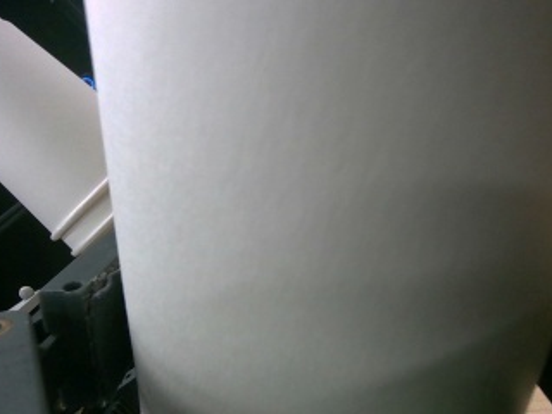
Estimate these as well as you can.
The surface at (76, 244) sits 22 centimeters from the camera.
From where the picture was taken, the surface at (52, 269) is about 127 centimeters away.
The distance from the camera to the surface at (159, 250) is 6 centimeters.
Taking depth into account, the surface at (40, 340) and the surface at (52, 269) are 142 centimeters apart.
Of the surface at (88, 309) and the surface at (4, 57), the more remote from the camera is the surface at (4, 57).
The distance from the camera to the surface at (40, 340) comes out to 6 centimeters.
By my estimate, the surface at (78, 311) is 6 centimeters from the camera.
The estimated distance from the surface at (159, 250) to the surface at (4, 57) is 21 centimeters.
